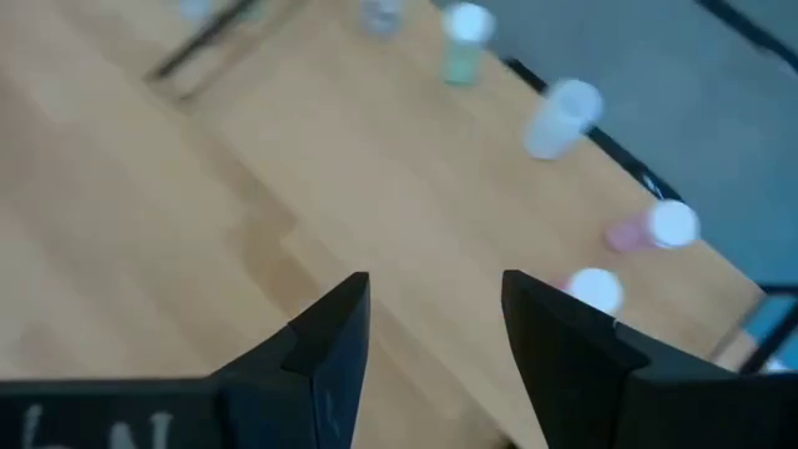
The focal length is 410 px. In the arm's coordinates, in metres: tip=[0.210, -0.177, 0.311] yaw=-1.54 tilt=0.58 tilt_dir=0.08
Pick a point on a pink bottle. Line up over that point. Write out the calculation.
Pink bottle: pixel (663, 228)
Spot straight below the gripper: (420, 305)
Gap right in the image ≈ 0.136 m
Gap up in the image ≈ 0.041 m
Image right, in the arm's axes = (cos(yaw), sin(yaw)) = (cos(-1.54), sin(-1.54)) = (0.031, -1.000)
Image up, in the arm's axes = (-sin(yaw), cos(yaw)) = (1.000, 0.031)
Move = gap right × image right + gap up × image up = 0.136 × (0.031, -1.000) + 0.041 × (1.000, 0.031) = (0.045, -0.135) m
Target = tip + move = (0.210, -0.177) + (0.045, -0.135) = (0.255, -0.312) m
Distance to move = √(0.045² + (-0.135)²) = 0.142 m
Lined up before the move (within 0.02 m)? 0.142 ≥ 0.02, so no
